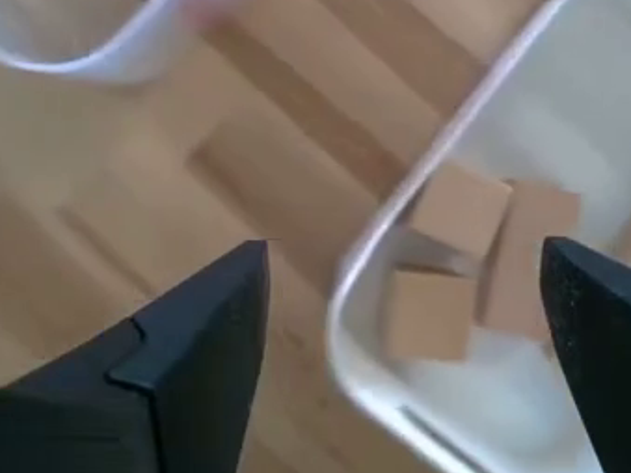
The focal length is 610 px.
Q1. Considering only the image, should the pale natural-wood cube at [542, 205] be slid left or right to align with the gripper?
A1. Left.

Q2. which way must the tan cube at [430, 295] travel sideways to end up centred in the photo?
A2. Left.

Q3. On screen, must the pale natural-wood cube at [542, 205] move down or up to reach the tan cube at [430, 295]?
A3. Down.

